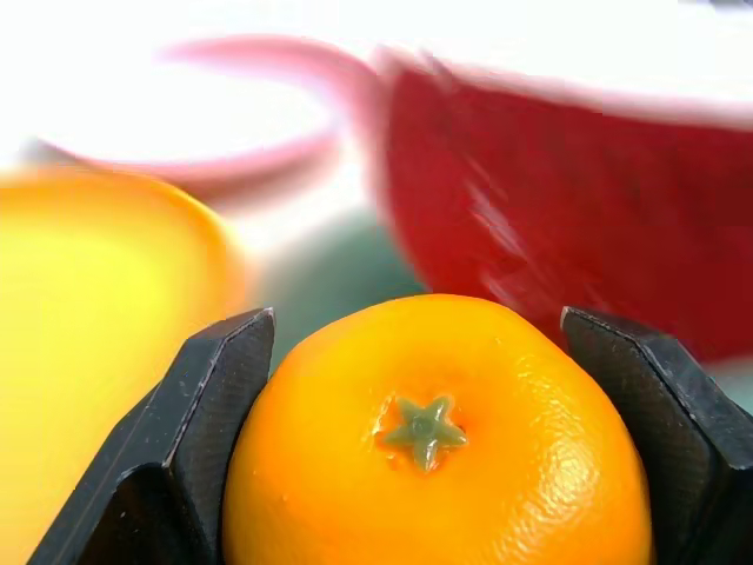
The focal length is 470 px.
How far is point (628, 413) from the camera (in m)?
0.073
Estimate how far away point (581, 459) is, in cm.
6.4
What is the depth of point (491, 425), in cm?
6.8
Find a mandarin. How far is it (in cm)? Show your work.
Location: (435, 440)
Opposite edges: (242, 429), (625, 429)
Apparent size = 625 - 242 = 383 px
Actual size ≈ 5.9 cm
Depth = focal length × actual size / apparent size = 470 × 5.9 / 383 = 7.2 cm
